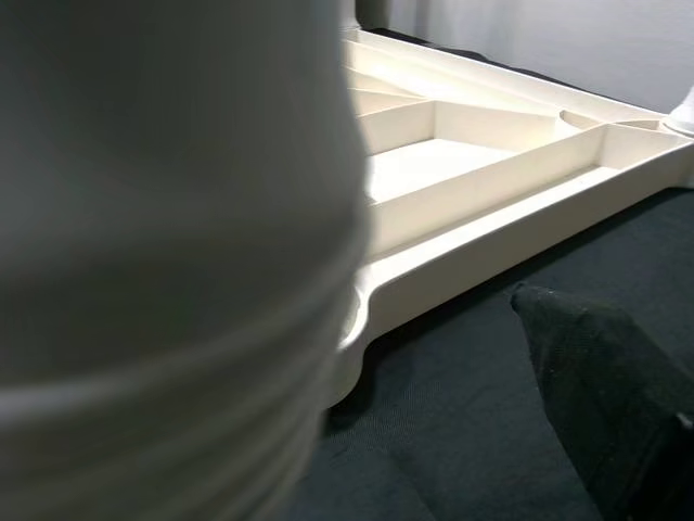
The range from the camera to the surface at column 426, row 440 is 15.8 centimeters.
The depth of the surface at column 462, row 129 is 37.9 centimeters.
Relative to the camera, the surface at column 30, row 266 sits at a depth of 8.1 centimeters.
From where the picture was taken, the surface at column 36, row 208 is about 8.0 centimeters away.
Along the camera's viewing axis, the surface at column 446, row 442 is 15.8 centimeters out.
